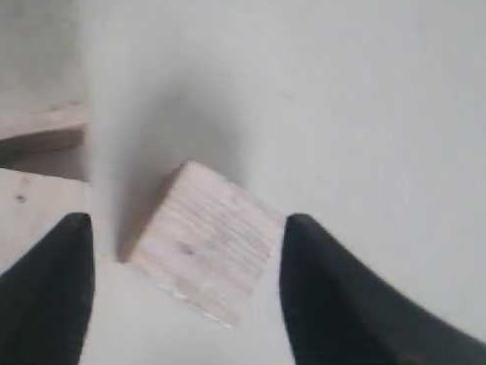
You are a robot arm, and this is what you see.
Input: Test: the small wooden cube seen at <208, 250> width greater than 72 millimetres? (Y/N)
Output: N
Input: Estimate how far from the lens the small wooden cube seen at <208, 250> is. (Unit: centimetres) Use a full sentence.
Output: Measured from the camera, the small wooden cube seen at <208, 250> is 19.2 centimetres away.
